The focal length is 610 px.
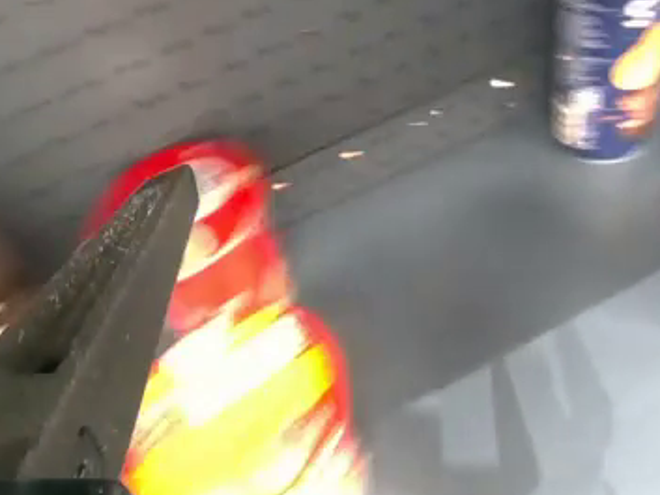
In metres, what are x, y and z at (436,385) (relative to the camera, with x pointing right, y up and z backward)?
(0.063, -0.081, -0.358)

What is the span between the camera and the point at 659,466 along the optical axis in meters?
0.30

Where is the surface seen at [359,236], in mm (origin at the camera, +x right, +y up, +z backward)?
(22, 8, -438)

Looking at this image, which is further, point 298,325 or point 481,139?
point 481,139

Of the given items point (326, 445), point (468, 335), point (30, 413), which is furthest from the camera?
point (468, 335)

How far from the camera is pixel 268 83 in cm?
37.2

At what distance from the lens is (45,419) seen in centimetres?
7.1

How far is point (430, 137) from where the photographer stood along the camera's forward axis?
450 millimetres

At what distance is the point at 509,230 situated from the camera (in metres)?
0.41

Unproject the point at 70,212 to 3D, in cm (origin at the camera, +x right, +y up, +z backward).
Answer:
(-15.4, 2.2, -38.0)

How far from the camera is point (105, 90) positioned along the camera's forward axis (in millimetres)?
337

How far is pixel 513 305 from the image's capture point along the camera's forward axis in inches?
14.82

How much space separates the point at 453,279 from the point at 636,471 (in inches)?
6.02

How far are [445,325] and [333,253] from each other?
0.325 feet

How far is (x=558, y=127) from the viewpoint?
0.43m

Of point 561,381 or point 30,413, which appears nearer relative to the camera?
point 30,413

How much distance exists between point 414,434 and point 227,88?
0.23 metres

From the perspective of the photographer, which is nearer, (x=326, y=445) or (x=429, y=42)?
(x=326, y=445)

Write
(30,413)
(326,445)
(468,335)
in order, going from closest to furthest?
(30,413)
(326,445)
(468,335)

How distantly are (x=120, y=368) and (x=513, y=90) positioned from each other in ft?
1.37

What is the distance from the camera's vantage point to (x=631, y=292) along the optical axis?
0.36 m

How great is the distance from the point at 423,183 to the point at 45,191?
249mm

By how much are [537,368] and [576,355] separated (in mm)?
24
